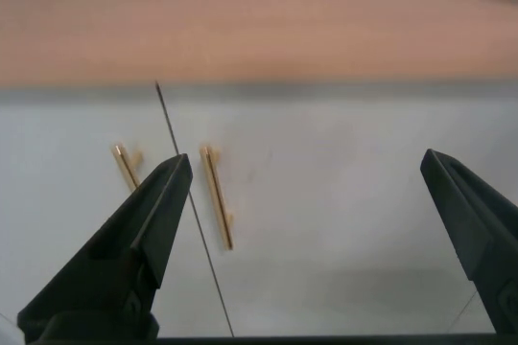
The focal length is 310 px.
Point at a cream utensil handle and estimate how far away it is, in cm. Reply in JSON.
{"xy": [129, 162], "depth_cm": 29.9}
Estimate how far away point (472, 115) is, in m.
0.28
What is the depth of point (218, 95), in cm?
25.7
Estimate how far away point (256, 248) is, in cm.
41.7
